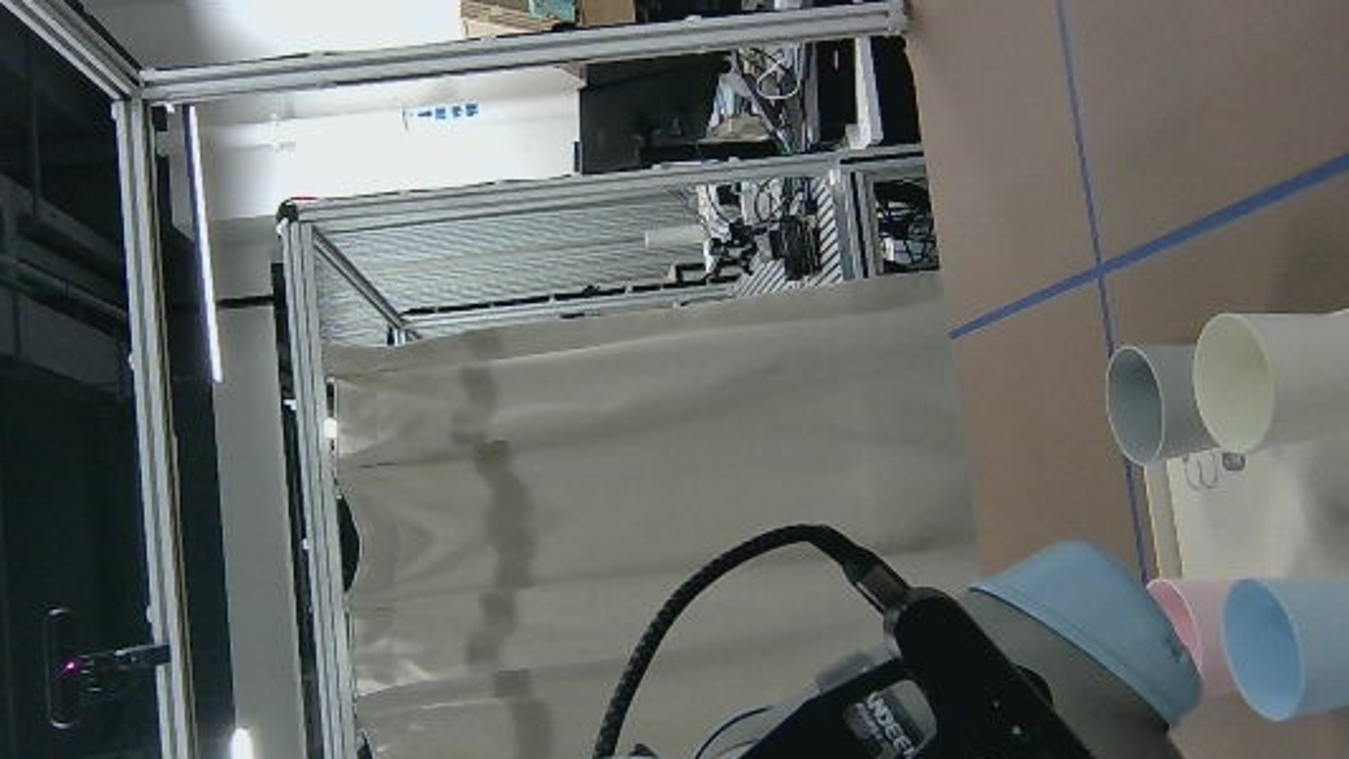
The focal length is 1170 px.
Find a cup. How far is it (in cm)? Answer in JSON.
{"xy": [1312, 646], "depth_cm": 59.8}
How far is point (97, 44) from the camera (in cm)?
121.9
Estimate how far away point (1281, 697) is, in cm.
62.5
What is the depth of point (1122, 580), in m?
0.419
